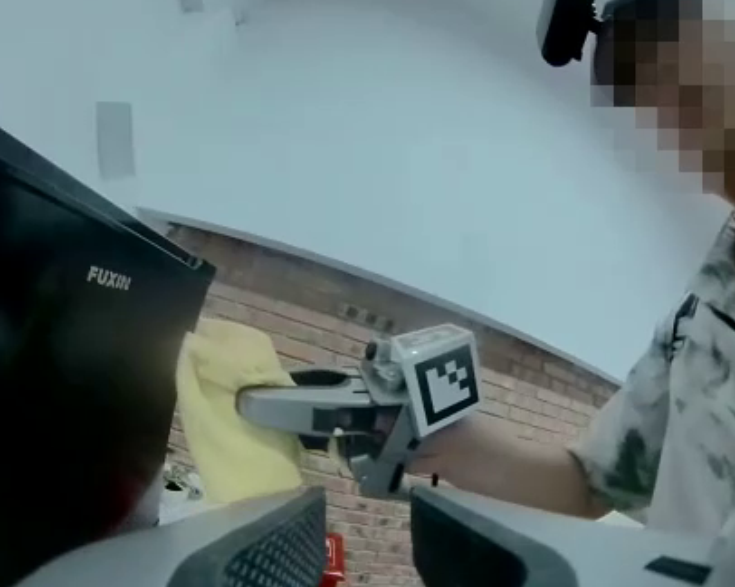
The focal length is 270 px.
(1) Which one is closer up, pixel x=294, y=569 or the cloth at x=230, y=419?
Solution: pixel x=294, y=569
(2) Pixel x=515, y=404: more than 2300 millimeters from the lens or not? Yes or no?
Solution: no
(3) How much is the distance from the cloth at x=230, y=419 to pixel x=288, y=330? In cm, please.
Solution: 72.4 centimeters
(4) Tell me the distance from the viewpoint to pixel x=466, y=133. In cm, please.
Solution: 98.7 centimeters
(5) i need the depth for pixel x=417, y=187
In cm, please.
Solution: 89.0 centimeters
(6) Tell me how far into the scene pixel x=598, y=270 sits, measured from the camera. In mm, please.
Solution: 1034 millimeters
